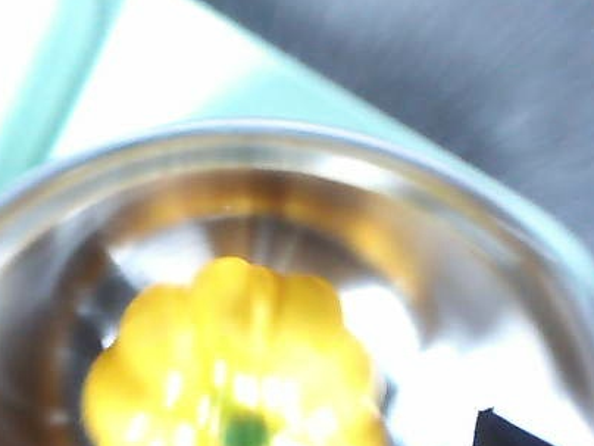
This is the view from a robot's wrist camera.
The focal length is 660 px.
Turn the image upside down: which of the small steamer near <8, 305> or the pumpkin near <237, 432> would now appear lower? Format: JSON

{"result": "the small steamer"}

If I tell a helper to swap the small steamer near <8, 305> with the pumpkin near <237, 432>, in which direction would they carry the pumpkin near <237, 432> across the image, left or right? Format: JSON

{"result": "left"}

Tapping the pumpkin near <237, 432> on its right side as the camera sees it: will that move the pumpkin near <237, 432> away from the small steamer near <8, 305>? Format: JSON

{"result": "no"}

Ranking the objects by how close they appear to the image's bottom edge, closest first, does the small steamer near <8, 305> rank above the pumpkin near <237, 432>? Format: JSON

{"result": "no"}

